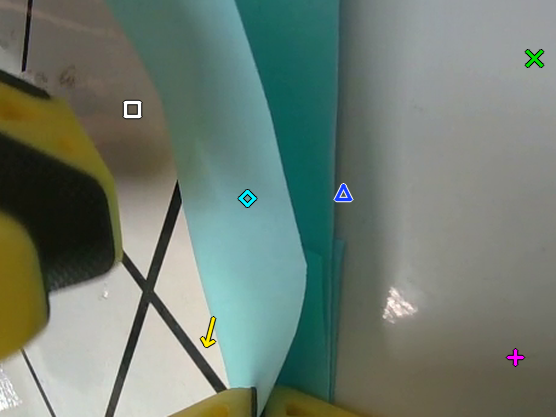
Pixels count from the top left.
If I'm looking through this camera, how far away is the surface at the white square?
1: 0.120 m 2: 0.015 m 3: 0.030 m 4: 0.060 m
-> 1
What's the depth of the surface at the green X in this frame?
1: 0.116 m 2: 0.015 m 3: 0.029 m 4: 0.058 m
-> 4
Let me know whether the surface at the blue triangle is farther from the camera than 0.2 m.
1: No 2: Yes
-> 1
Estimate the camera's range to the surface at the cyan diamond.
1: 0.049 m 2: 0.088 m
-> 2
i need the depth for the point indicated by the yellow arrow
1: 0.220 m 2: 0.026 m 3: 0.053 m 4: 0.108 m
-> 4
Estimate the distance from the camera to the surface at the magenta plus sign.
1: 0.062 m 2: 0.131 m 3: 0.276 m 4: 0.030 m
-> 1
